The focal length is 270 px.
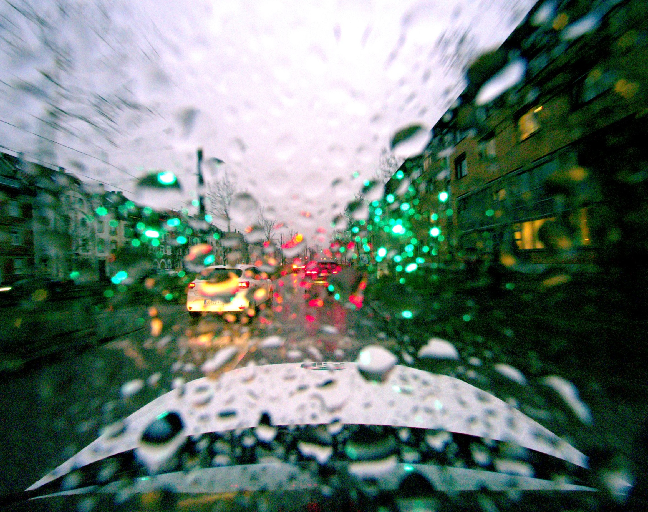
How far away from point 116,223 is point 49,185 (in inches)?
2143

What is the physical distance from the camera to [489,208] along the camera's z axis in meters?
20.4

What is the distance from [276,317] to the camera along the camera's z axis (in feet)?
23.8

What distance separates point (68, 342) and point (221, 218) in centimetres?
1282

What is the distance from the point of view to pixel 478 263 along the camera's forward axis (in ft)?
32.3

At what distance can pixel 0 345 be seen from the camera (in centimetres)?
414

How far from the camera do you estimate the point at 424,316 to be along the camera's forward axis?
6.42m

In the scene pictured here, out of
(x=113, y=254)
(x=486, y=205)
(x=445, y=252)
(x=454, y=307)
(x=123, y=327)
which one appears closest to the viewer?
(x=123, y=327)

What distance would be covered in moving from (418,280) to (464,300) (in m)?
6.92

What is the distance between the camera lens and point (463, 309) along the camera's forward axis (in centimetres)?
747

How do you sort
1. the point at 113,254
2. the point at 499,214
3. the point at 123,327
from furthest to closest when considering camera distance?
the point at 113,254 > the point at 499,214 > the point at 123,327

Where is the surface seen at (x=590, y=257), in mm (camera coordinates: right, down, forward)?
(12966, 106, 13390)

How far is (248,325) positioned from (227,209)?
12.5 m

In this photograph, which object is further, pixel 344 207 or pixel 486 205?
pixel 344 207

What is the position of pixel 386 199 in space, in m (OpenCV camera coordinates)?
(3.91, -3.51, 17.08)

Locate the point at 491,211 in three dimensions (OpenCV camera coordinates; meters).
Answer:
(12.33, -3.25, 20.13)

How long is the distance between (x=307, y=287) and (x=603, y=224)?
14716 mm

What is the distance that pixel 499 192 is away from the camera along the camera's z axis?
22033mm

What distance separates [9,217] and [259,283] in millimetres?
43415

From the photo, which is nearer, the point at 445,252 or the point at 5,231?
the point at 445,252

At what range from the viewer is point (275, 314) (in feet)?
25.1

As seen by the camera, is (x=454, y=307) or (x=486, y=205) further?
(x=486, y=205)

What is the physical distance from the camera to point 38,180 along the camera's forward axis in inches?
217
